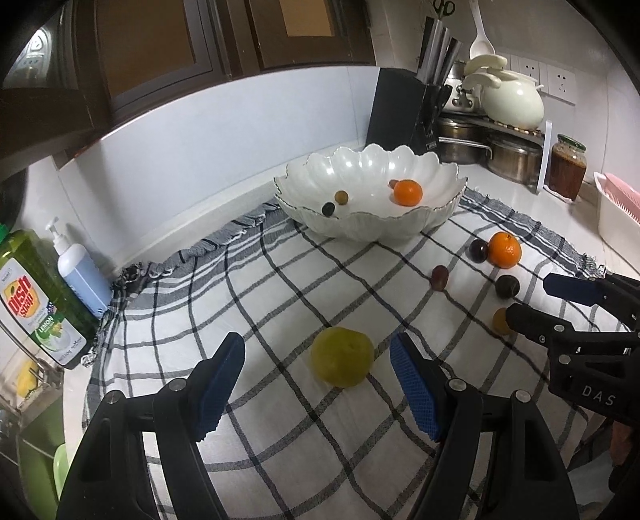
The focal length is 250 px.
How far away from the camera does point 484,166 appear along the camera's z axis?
0.477 meters

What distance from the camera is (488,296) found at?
0.708 feet

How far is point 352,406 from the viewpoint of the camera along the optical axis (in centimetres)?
16.9

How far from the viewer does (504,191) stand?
0.376 meters

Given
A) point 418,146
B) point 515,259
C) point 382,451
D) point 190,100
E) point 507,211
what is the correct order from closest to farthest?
1. point 382,451
2. point 515,259
3. point 190,100
4. point 507,211
5. point 418,146

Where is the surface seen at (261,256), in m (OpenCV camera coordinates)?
(-0.076, -0.022, 0.331)

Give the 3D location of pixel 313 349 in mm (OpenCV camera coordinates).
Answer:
(-3, 57, 174)

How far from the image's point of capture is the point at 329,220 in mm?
260

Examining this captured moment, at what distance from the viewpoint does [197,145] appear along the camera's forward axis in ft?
1.075

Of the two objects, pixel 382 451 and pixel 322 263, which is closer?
pixel 382 451

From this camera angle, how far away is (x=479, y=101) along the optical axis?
0.380 m

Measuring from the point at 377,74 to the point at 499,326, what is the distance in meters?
0.604

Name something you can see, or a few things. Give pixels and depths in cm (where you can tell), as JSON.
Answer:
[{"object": "white scalloped bowl", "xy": [439, 217], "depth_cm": 26.4}, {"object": "green fruit", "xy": [342, 361], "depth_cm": 16.1}, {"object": "pink rack", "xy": [626, 195]}]

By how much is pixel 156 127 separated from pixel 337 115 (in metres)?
0.367

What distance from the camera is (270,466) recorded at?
139 mm

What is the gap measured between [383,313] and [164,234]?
0.361 m

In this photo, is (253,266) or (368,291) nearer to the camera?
(368,291)

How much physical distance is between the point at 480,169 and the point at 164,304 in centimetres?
69.9
